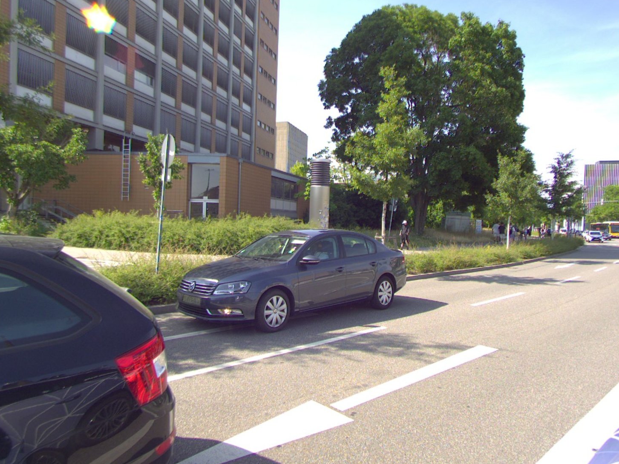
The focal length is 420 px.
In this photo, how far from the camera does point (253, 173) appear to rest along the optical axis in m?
27.8

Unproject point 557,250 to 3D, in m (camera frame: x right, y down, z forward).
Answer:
(14.98, 1.11, 26.58)

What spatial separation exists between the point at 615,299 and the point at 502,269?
6877 mm

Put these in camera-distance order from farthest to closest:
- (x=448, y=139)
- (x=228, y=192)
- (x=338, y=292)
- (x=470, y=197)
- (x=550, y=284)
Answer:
(x=470, y=197), (x=448, y=139), (x=228, y=192), (x=550, y=284), (x=338, y=292)

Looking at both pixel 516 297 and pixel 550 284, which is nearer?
pixel 516 297

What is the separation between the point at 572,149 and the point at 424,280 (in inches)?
956

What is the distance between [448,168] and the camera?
102 ft

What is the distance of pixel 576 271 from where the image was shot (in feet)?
54.8

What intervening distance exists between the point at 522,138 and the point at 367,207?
17.3 m

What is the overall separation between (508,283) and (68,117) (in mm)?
11502

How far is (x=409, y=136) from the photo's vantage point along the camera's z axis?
1259 cm

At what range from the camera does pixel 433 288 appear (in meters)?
10.7

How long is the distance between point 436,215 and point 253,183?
1912 inches

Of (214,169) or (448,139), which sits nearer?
(214,169)

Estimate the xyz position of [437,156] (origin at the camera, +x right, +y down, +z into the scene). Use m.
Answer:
(8.84, -5.05, 29.89)

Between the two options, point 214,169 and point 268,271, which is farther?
point 214,169

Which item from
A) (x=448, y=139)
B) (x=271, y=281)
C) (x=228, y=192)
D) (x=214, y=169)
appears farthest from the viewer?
(x=448, y=139)

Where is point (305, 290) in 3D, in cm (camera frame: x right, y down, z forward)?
(-7, 85, 645)

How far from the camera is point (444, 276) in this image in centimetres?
1369

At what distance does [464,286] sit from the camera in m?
11.4

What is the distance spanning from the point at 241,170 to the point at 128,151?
6963 mm

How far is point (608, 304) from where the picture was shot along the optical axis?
29.8ft

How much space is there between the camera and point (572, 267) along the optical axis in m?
18.0
